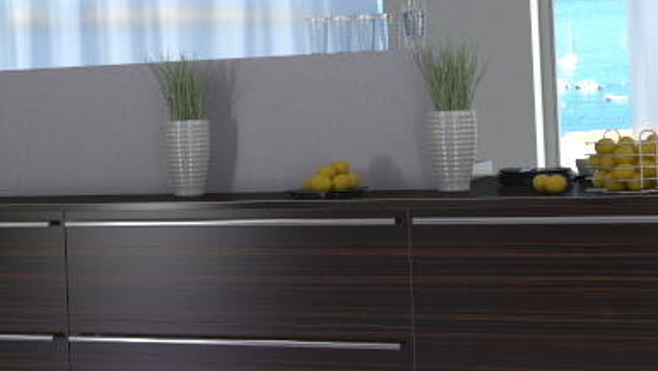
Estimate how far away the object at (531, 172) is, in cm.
489.6
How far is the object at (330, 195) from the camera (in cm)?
469.9
